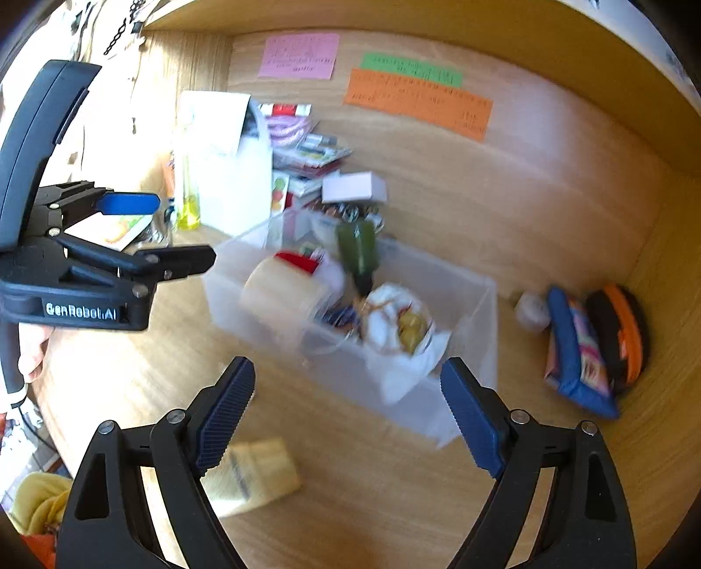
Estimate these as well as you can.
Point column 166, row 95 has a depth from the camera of 0.275 m.
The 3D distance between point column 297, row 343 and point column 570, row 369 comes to 0.281 m.
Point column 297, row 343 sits 0.195 m from the camera.
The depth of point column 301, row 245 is 0.365 m.
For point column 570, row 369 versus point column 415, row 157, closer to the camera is point column 570, row 369.
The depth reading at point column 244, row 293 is 0.189 m.
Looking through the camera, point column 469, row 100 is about 0.262 m away.
